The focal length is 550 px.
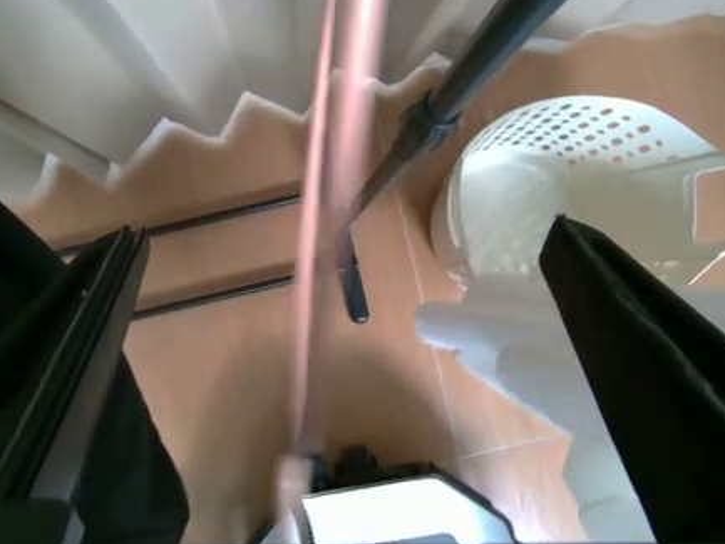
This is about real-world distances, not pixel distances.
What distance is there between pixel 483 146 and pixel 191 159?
58.0 centimetres

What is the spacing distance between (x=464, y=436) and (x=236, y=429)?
1.533ft

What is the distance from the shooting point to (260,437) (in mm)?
1101

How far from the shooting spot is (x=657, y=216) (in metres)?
0.994

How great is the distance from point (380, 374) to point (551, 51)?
2.629 ft

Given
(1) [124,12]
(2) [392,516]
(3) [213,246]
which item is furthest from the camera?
(3) [213,246]

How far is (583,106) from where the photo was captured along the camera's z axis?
2.953ft

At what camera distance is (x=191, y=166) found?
1102 millimetres

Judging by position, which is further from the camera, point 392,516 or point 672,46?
point 672,46

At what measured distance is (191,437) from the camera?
1086 millimetres

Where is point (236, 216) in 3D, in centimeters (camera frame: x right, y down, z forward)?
(-26.2, -11.5, 110.6)

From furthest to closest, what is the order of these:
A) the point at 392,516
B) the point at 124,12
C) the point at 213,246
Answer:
the point at 213,246 > the point at 392,516 > the point at 124,12

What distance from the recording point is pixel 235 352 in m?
1.099

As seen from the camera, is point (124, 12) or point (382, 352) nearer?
point (124, 12)

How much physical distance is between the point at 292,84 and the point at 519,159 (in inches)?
19.31

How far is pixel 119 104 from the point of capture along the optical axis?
86.5 cm

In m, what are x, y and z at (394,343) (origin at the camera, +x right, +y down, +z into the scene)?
(0.061, 0.147, 1.139)

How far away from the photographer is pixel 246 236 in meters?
1.108

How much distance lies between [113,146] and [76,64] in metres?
0.319

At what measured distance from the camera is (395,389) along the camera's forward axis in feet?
3.729

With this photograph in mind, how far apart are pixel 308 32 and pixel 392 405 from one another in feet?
2.386

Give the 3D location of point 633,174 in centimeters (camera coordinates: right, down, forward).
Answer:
(47.9, -17.4, 102.4)
